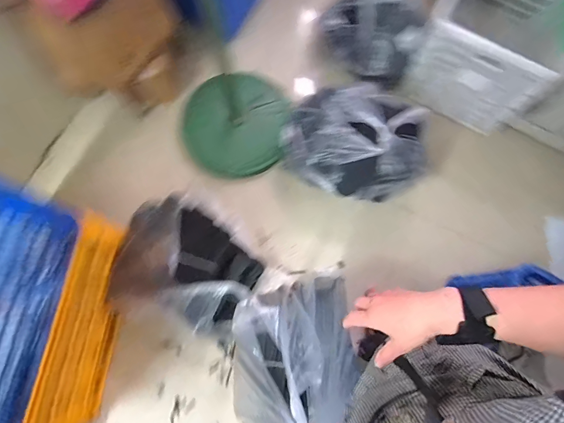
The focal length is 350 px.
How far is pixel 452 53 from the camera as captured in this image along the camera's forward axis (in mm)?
1046

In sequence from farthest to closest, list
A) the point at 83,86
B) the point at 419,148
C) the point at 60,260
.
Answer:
the point at 83,86 → the point at 419,148 → the point at 60,260

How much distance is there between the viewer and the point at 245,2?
1.394m

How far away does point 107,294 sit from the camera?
1038mm

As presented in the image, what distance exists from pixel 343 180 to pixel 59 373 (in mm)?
932

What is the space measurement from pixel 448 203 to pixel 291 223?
530mm

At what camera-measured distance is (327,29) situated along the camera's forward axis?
46.56 inches

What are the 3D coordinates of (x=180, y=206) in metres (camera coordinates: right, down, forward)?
(-0.304, -0.015, 1.049)

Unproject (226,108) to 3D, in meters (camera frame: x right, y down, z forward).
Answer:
(-0.190, -0.355, 1.194)

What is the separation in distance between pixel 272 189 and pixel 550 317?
36.28 inches

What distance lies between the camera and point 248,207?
117.1cm

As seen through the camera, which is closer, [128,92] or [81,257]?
[81,257]

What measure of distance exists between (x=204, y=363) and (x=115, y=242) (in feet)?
1.534

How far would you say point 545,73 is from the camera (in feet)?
3.052

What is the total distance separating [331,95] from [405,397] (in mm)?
851

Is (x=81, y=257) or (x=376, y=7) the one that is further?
(x=376, y=7)

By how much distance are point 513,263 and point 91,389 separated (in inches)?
54.69

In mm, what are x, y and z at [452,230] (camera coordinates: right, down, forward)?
(582, 63, 1180)

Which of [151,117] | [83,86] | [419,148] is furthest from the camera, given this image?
[151,117]

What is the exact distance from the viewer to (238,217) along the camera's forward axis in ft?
3.794

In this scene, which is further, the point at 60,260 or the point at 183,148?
the point at 183,148

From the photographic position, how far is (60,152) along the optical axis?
131.1cm

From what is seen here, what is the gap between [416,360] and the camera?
52.8 cm
